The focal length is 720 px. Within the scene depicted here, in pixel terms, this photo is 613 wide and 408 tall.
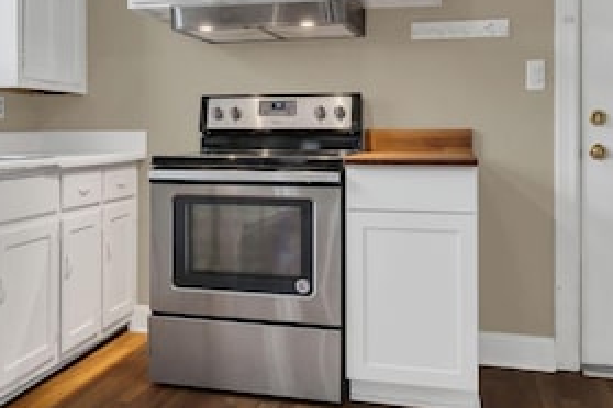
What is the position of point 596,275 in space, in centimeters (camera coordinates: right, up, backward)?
(118, -28, -314)

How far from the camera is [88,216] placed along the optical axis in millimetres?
2995

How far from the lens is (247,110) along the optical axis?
130 inches

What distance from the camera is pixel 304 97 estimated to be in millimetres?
3226

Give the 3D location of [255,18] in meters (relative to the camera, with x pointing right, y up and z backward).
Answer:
(-0.21, 0.76, -2.85)

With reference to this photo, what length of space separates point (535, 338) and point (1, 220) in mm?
2207

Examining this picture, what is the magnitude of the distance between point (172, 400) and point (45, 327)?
55 cm

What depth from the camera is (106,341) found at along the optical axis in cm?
334

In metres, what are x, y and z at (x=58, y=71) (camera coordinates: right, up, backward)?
(-1.17, 0.63, -3.23)

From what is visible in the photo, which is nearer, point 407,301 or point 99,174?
point 407,301

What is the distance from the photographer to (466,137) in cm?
315

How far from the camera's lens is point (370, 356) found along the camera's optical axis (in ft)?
8.75

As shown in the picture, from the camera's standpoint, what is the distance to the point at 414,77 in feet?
10.4

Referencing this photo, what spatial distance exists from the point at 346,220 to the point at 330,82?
0.86 metres

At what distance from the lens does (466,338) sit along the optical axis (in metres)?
2.59

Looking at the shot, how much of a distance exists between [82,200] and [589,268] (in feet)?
6.97

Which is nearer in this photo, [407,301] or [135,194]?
[407,301]

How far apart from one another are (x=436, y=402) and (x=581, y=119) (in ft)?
4.29

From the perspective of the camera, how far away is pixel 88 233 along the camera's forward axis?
9.82 ft

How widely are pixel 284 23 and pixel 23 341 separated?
5.15 feet

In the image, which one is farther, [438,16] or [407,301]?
[438,16]
